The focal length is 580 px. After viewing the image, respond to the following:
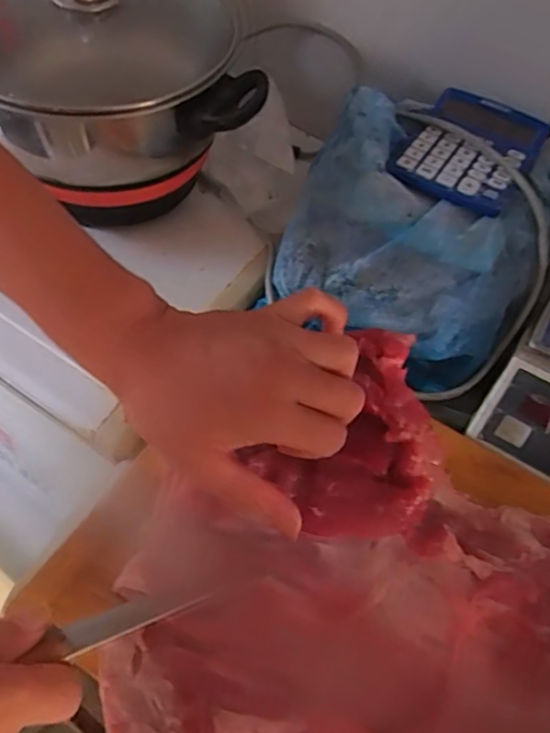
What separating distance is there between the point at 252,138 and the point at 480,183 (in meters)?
0.290

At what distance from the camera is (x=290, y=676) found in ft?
1.219

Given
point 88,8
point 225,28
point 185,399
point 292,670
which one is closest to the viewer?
point 185,399

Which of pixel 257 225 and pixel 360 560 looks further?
pixel 257 225

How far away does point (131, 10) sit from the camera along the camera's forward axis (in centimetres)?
70.2

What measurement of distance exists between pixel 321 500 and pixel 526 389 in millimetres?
295

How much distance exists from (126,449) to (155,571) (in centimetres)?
20.0

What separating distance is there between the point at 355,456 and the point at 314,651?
5.14 inches

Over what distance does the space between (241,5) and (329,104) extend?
6.55 inches

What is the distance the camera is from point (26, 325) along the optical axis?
0.613m

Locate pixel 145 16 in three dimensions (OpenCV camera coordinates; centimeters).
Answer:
(-15.8, -42.5, 70.2)

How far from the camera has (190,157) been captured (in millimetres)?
622

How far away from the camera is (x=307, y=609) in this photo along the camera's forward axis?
0.392 meters

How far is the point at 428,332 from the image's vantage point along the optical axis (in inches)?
22.87

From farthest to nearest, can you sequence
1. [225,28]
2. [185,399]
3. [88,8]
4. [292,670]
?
1. [225,28]
2. [88,8]
3. [292,670]
4. [185,399]

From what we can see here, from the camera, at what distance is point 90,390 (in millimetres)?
581

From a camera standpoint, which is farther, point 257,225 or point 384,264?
point 257,225

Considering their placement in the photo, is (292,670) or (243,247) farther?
(243,247)

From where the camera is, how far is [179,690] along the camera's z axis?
38.0cm

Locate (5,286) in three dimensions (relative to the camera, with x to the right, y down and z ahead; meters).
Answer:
(-0.158, -0.047, 0.339)

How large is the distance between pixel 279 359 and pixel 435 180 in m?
0.340

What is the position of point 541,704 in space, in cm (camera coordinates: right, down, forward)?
(17.2, 21.8, 38.1)

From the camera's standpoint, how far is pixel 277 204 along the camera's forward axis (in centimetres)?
72.3
